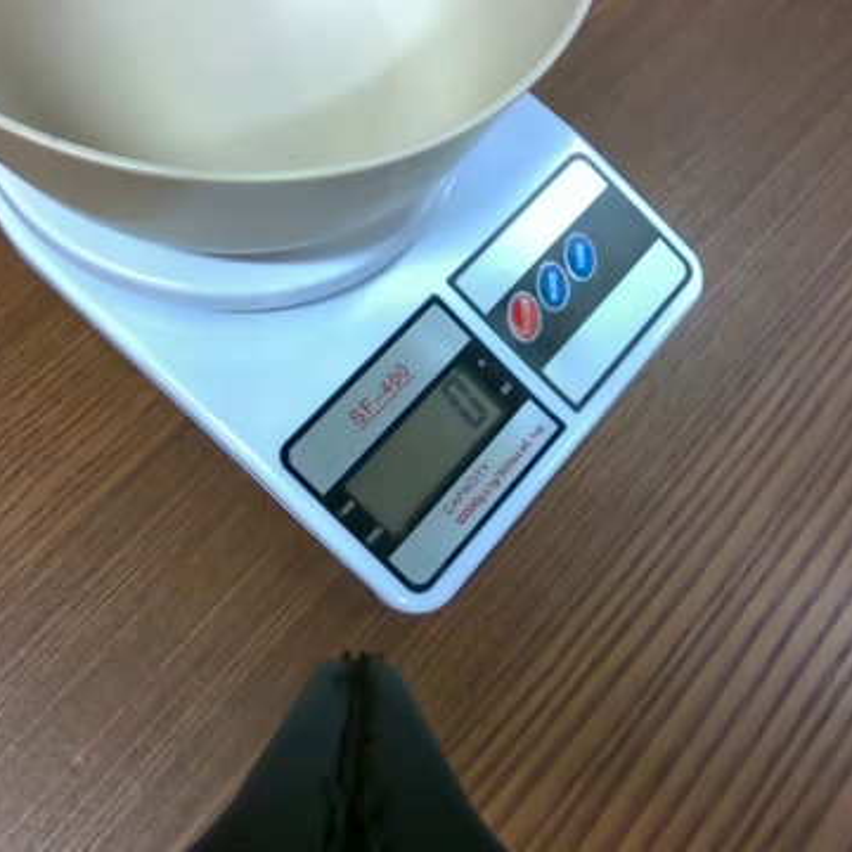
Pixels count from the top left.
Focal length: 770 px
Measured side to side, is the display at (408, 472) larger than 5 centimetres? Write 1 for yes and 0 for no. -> 0
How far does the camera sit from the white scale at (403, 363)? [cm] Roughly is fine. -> 22
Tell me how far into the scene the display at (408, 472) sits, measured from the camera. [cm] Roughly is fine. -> 22
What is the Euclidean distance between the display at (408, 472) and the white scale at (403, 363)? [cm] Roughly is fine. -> 3
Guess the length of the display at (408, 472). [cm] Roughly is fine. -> 5
